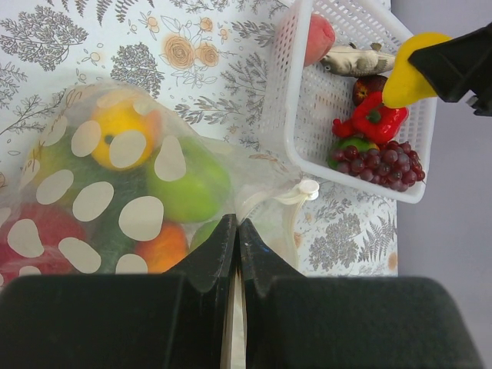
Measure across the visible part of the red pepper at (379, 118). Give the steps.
Physical size ≈ 6.8 cm
Edge pixels: (359, 105), (397, 130)
Size in pixels = sqrt((397 - 359)^2 + (130 - 105)^2) = 45 px
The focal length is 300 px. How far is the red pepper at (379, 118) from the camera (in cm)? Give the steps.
Distance = focal length * physical size / size in pixels = 300 * 6.8 / 45 = 45.3 cm
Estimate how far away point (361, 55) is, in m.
0.47
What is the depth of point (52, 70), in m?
0.29
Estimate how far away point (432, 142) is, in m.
0.65
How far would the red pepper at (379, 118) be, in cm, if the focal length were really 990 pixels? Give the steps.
Distance = focal length * physical size / size in pixels = 990 * 6.8 / 45 = 149.6 cm
